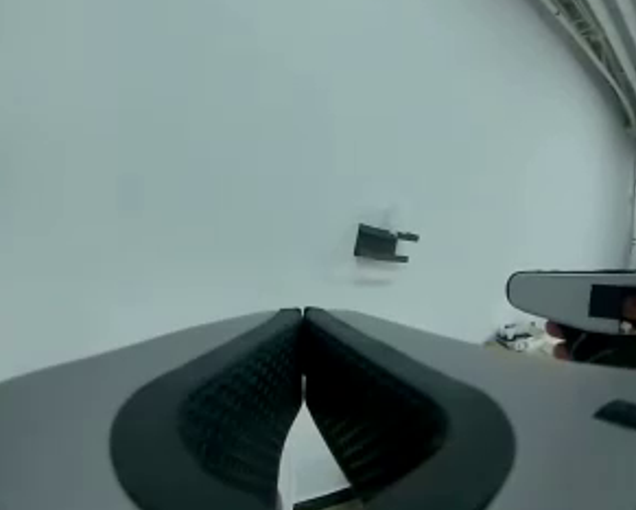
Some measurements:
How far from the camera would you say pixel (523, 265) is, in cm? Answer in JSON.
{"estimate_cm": 161.3}

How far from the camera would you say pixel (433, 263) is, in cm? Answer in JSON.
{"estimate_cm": 121.6}

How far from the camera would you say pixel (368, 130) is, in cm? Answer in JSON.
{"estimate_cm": 92.7}

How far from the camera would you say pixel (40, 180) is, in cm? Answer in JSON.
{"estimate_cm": 54.3}

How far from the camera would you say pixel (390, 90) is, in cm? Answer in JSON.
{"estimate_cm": 93.8}

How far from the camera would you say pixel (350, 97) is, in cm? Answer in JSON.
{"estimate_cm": 86.7}

